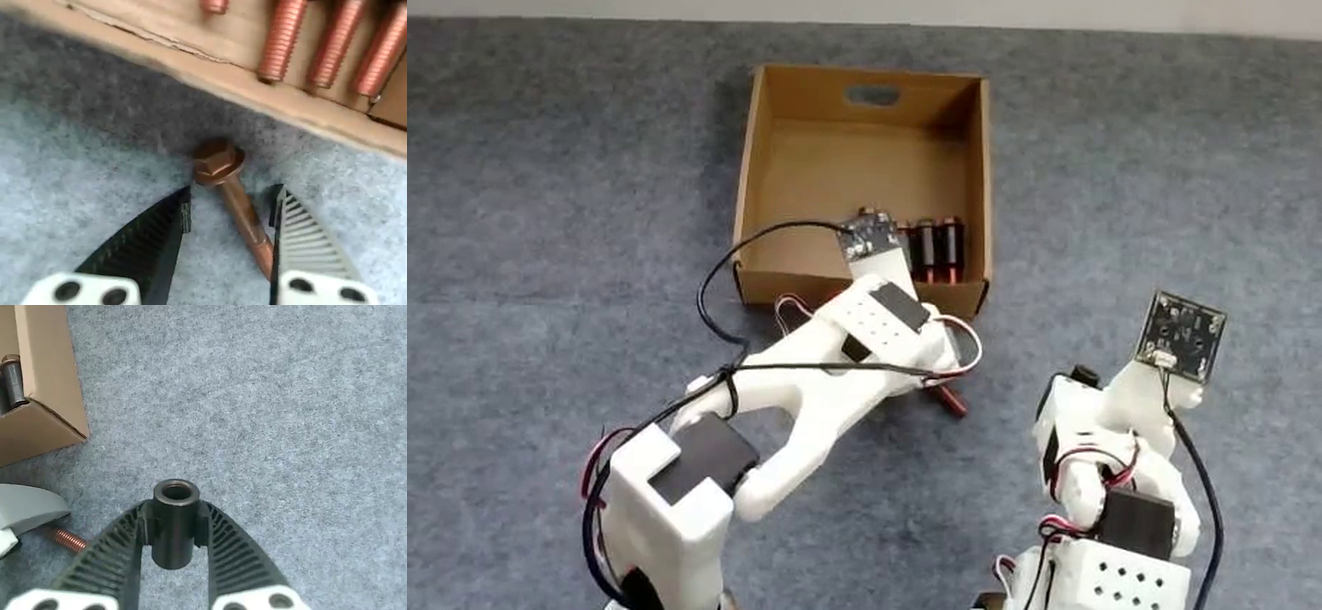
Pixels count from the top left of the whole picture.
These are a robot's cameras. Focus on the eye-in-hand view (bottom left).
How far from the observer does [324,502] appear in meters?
0.19

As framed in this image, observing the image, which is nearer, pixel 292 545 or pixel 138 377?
pixel 292 545

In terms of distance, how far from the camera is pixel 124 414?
0.21 metres

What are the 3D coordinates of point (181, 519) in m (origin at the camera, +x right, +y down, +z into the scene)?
(-0.011, 0.026, 0.117)

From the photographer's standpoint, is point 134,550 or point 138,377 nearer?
point 134,550

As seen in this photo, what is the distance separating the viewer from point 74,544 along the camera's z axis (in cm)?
18.3

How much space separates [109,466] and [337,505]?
157 mm

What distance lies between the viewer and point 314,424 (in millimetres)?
202

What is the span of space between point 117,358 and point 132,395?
37 millimetres

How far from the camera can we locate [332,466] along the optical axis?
193 mm

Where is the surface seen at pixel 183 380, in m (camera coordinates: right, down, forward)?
(-0.018, -0.059, 0.220)

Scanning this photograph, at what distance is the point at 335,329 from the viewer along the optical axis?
8.78 inches

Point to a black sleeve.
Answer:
[175, 495]

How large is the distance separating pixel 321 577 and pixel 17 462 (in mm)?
221

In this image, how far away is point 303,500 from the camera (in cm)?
18.8

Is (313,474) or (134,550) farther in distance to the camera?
(313,474)

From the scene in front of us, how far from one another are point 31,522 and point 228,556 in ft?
0.36

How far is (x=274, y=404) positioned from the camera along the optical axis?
0.21m
